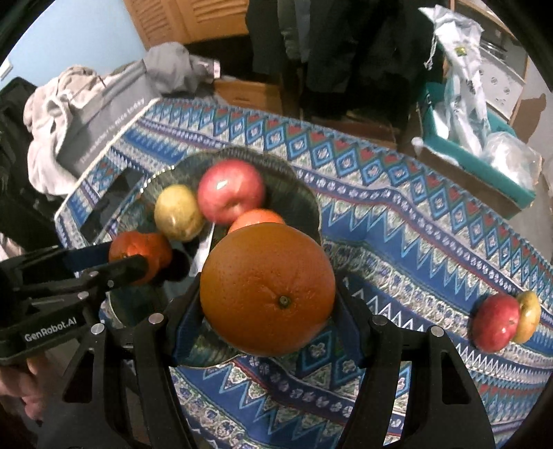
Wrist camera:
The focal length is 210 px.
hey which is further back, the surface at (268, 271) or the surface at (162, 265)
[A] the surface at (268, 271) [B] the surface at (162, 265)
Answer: [B]
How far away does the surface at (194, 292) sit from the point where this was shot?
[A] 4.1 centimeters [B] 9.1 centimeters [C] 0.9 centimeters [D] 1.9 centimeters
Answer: [B]
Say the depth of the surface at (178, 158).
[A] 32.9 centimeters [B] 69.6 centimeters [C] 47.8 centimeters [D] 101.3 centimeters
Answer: [A]
